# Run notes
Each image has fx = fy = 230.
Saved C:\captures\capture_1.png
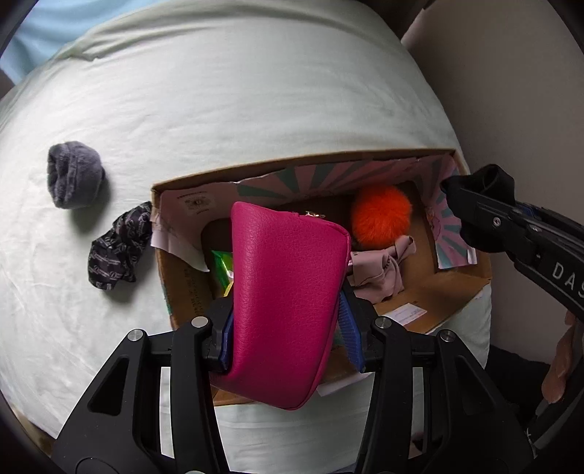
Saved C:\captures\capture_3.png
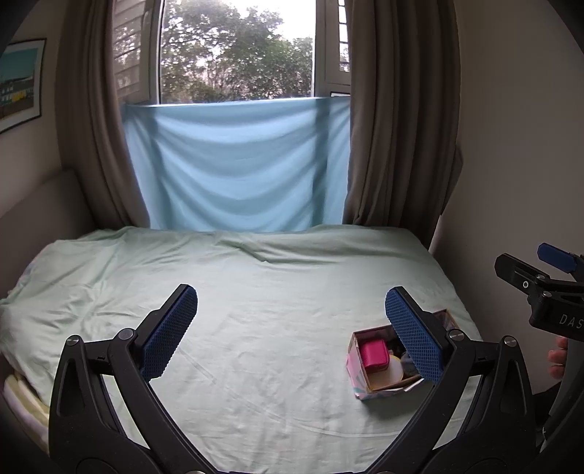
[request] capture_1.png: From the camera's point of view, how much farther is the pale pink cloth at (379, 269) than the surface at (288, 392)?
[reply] approx. 122 millimetres
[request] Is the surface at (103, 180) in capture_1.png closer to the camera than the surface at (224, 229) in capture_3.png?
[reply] yes
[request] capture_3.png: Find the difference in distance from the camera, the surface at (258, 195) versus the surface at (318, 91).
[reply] approx. 247 millimetres
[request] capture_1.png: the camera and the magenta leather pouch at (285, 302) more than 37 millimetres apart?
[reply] yes
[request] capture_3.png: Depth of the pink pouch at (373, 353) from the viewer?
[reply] approx. 460 millimetres
